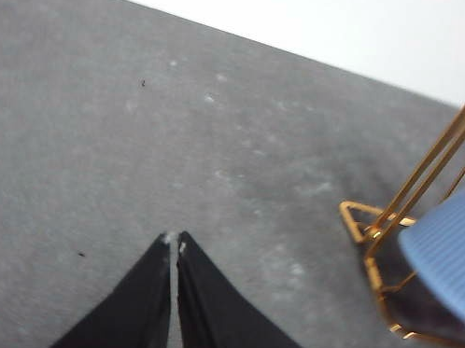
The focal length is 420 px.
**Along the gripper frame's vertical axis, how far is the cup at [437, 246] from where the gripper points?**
0.081 m down.

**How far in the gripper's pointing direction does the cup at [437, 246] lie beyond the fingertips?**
About 0.121 m.

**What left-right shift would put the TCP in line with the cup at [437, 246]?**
0.162 m to the right.

